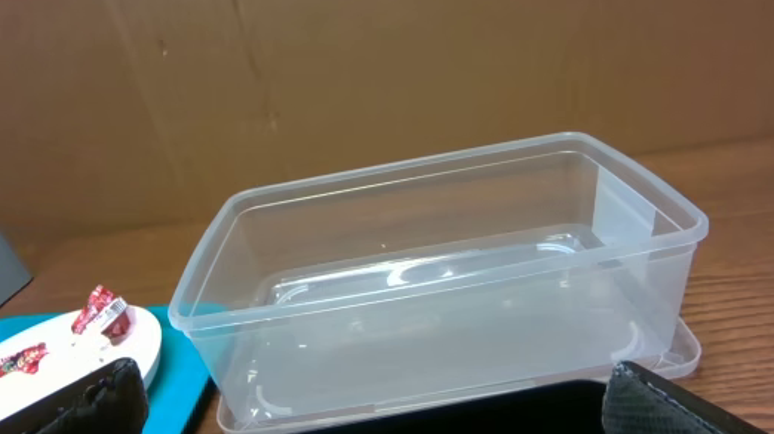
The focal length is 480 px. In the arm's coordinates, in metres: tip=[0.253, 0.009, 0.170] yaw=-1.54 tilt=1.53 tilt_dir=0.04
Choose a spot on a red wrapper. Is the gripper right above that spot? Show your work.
Red wrapper: pixel (22, 362)
Spot straight below the gripper: below the picture
Offset right in the picture ≈ -0.323 m
Offset up in the picture ≈ 0.222 m
Picture right, in the arm's axes = (cos(yaw), sin(yaw)) = (cos(-1.54), sin(-1.54)) = (0.031, -1.000)
Picture up, in the arm's axes = (-sin(yaw), cos(yaw)) = (1.000, 0.031)
Move = offset right · picture right + offset up · picture up = -0.323 · (0.031, -1.000) + 0.222 · (1.000, 0.031) = (0.212, 0.330) m
Target = tip + move = (0.253, 0.009) + (0.212, 0.330) = (0.465, 0.339) m
Distance to move = √(0.212² + 0.330²) = 0.392 m
Lined up (within 0.02 m)? 0.392 ≥ 0.02, so no
